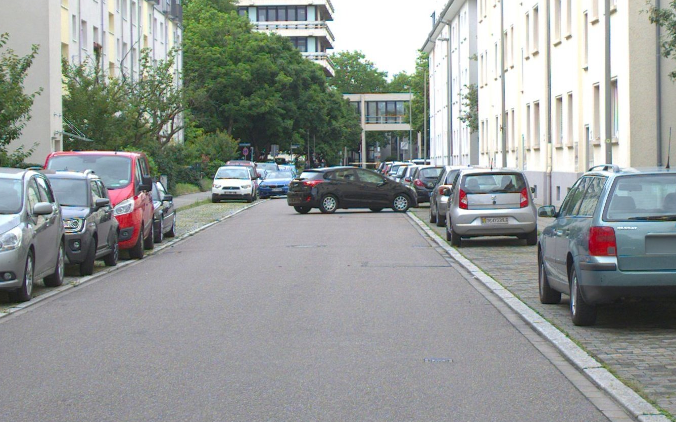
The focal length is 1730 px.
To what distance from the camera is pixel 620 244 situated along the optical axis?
15176mm

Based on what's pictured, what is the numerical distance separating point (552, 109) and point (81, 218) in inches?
1279

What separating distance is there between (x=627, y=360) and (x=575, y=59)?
38.0m

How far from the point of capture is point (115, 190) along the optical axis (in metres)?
27.7

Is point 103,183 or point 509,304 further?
point 103,183

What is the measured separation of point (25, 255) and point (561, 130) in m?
34.4

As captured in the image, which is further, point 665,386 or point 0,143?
point 0,143

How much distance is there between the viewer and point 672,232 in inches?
596

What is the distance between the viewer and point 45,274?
69.6 feet

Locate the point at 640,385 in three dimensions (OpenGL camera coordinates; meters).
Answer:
(2.07, -1.19, -11.80)

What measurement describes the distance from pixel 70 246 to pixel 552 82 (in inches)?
1326

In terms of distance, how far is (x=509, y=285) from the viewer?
2159cm

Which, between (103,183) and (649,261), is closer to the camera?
(649,261)

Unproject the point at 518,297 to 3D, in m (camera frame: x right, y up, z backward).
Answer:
(2.06, -0.98, -19.67)

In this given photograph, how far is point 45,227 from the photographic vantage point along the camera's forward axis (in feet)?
69.9

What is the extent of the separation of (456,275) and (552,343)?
9.20 meters

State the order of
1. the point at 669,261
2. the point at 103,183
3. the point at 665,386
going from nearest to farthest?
the point at 665,386 < the point at 669,261 < the point at 103,183

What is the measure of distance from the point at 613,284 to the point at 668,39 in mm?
23797

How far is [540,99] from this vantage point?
59123mm

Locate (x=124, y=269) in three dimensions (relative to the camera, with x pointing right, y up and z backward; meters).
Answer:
(-3.42, -0.92, -27.71)

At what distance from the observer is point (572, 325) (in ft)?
52.6

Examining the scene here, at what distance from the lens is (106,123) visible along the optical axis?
65128 mm

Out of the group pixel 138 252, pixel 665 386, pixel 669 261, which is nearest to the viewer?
pixel 665 386
